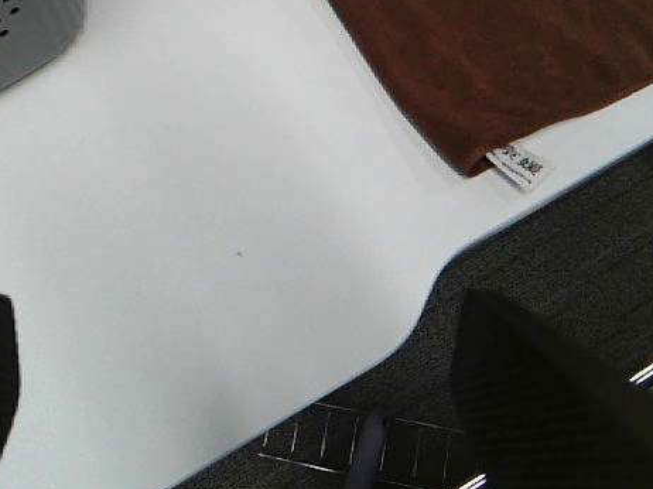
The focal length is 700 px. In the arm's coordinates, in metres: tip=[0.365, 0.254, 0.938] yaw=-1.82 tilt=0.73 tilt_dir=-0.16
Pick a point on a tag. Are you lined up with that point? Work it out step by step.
Tag: pixel (518, 164)
Spot straight below the gripper: (261, 393)
Error right in the picture ~ 0.129 m
Error up in the picture ~ 0.110 m
Picture right, in the arm's axes = (cos(yaw), sin(yaw)) = (cos(-1.82), sin(-1.82)) = (-0.247, -0.969)
Picture up, in the arm's axes = (-sin(yaw), cos(yaw)) = (0.969, -0.247)
Move = error right * picture right + error up * picture up = 0.129 * (-0.247, -0.969) + 0.110 * (0.969, -0.247) = (0.075, -0.152) m
Goal = tip + move = (0.365, 0.254) + (0.075, -0.152) = (0.440, 0.102) m
Distance to move = sqrt(0.075**2 + (-0.152)**2) = 0.169 m
Lined up (within 0.02 m)? 0.169 >= 0.02, so no
